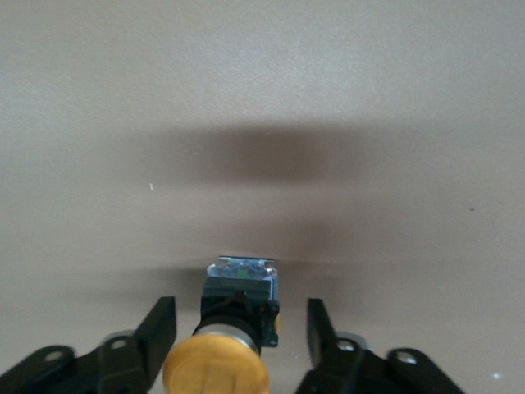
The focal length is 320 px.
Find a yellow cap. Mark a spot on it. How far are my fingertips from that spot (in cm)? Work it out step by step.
Where the fingertips would meet: pixel (243, 313), depth ~ 16.4 cm
Yellow cap: pixel (210, 364), depth ~ 10.5 cm
Forward = object depth - fingertip depth = 10.5 - 16.4 = -5.9 cm
Right of the fingertips ~ -0.7 cm
Down from the fingertips ~ -0.4 cm
Straight-line distance = sqrt(forward**2 + right**2 + down**2) = sqrt((-5.9)**2 + (-0.7)**2 + (-0.4)**2) = 6.0 cm
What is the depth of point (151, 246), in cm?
18.4
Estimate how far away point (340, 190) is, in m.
0.167
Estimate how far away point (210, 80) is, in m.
0.159
